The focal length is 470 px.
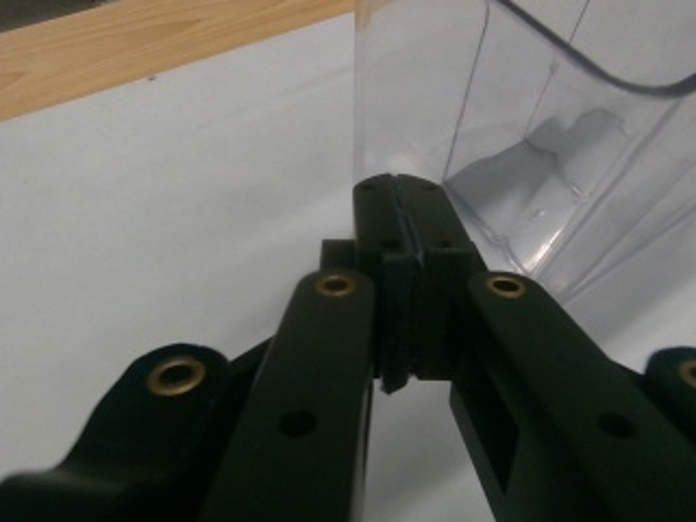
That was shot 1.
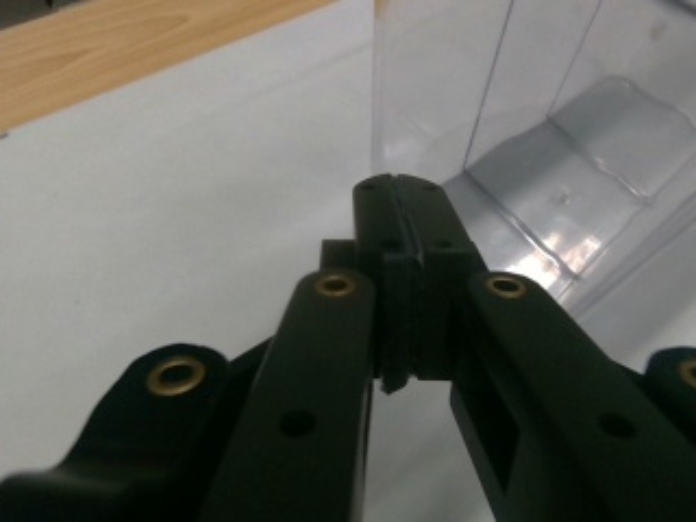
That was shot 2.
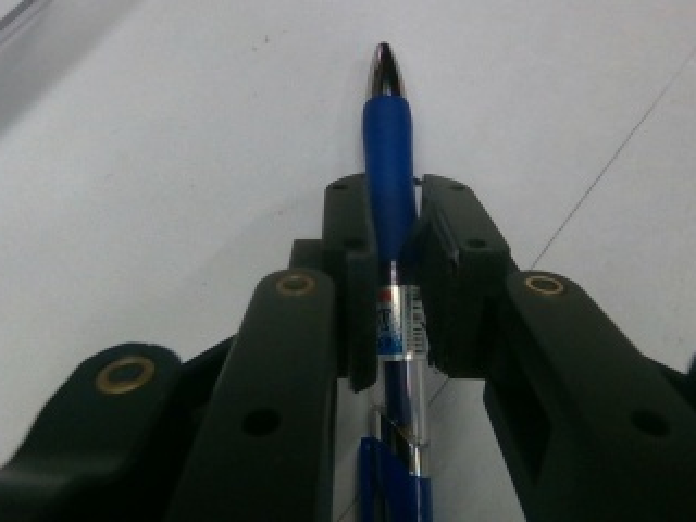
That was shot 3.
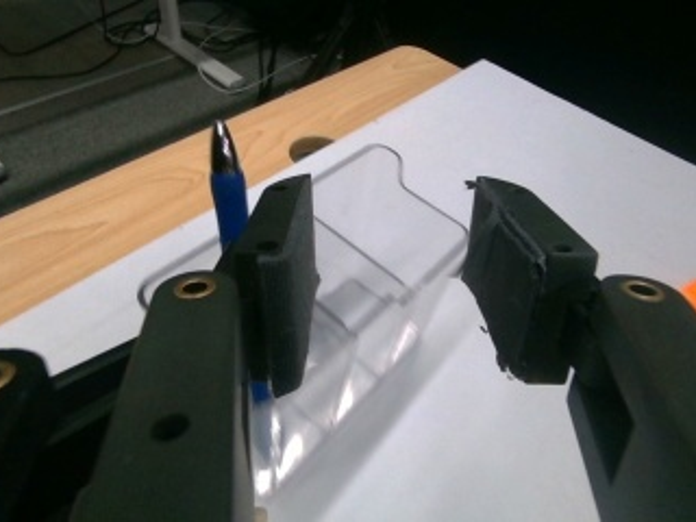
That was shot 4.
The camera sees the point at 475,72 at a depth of 50 centimeters.
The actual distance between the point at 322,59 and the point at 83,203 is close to 122 centimeters.
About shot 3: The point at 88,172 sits 11 centimeters from the camera.
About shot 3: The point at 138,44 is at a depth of 12 centimeters.
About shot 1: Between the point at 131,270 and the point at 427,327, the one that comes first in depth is the point at 427,327.
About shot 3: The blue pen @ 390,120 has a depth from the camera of 10 centimeters.
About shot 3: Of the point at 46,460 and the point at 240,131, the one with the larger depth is the point at 240,131.
